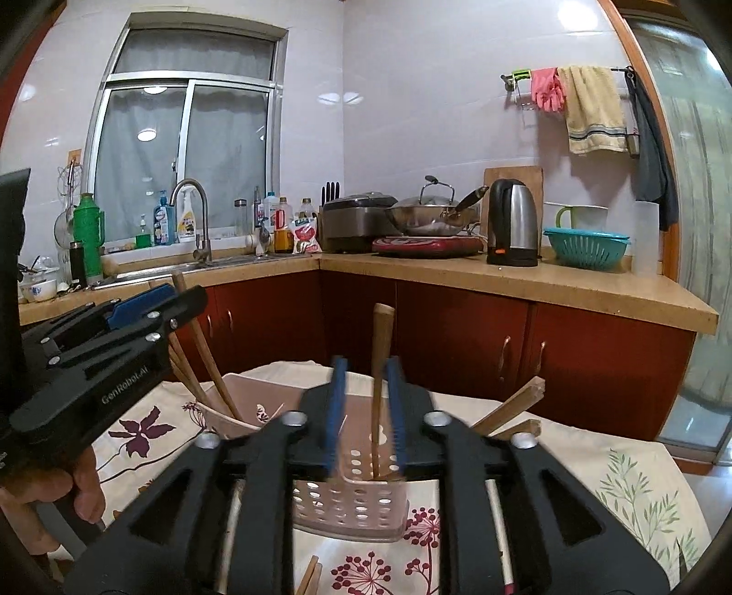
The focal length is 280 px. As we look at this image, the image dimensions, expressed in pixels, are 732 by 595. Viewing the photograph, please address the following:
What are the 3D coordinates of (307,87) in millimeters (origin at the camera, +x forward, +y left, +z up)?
(1400, 374, 1305)

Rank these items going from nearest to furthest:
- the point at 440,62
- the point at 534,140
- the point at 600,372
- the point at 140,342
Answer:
the point at 140,342 < the point at 600,372 < the point at 534,140 < the point at 440,62

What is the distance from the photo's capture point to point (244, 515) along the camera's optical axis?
43mm

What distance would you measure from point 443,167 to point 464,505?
1340 millimetres

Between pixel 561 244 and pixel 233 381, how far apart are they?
83.8cm

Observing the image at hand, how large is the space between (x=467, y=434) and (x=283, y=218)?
133.8 cm

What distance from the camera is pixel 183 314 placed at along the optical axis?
13.5 centimetres

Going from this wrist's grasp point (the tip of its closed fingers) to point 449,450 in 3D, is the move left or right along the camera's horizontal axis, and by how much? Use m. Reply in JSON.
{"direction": "right", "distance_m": 0.021}

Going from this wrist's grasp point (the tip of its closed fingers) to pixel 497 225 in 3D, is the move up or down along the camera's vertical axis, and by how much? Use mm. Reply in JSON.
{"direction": "up", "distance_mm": 211}

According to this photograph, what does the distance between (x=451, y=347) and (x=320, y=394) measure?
594 millimetres

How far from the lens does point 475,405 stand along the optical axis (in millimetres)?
447

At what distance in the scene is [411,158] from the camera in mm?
1296

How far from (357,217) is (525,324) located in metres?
0.746

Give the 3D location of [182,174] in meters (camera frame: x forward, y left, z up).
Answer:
(1.137, 0.952, 0.625)

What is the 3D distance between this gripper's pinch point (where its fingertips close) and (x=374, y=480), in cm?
11.1

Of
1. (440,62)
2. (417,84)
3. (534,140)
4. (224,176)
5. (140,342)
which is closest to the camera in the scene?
(140,342)

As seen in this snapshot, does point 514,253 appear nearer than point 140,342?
No

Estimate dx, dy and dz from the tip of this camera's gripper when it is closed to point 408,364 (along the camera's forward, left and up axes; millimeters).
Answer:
(629, -114, -156)

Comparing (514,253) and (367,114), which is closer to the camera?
(514,253)

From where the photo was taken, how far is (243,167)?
56.34 inches

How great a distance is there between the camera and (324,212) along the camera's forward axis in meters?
1.143

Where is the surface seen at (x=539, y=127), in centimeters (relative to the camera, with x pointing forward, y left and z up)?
(79.9, -67.3, 65.2)

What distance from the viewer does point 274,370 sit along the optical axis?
1.959 feet

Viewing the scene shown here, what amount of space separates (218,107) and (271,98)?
33.8cm

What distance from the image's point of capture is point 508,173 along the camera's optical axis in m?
0.936

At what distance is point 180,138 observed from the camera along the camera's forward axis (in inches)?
42.50

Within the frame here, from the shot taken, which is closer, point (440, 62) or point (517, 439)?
point (517, 439)
